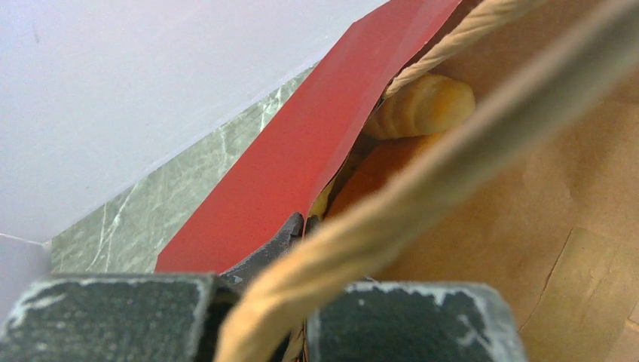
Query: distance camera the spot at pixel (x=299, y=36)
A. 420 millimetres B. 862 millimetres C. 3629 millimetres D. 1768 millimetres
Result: A
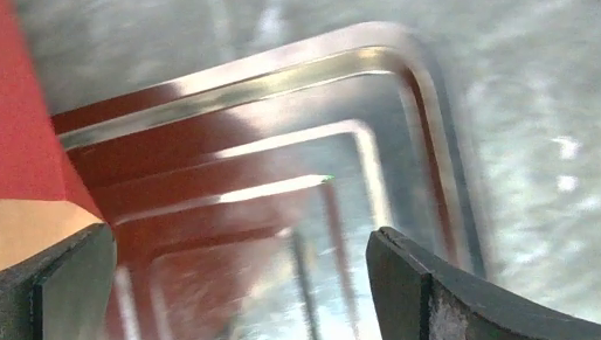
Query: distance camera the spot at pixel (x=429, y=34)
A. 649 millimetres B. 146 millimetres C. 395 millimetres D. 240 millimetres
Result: D
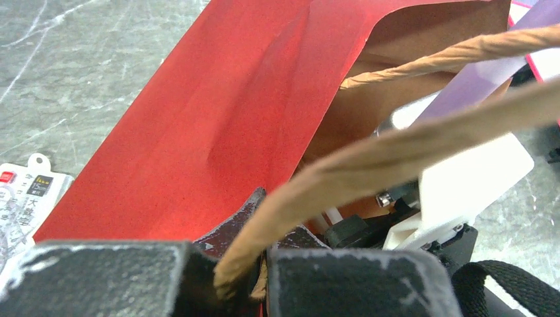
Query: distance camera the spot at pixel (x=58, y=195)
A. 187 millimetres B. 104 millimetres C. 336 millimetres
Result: C
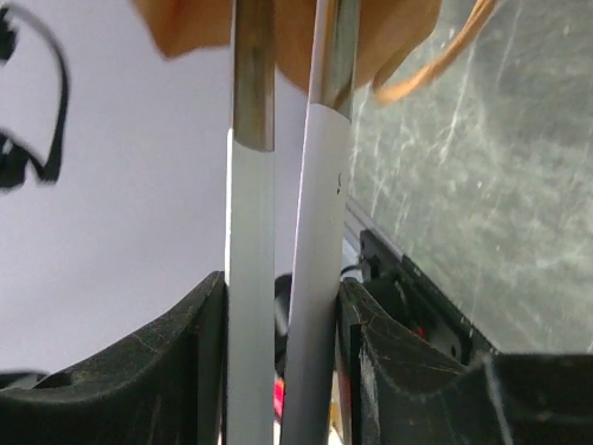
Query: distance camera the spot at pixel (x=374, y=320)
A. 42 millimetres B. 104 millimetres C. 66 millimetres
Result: B
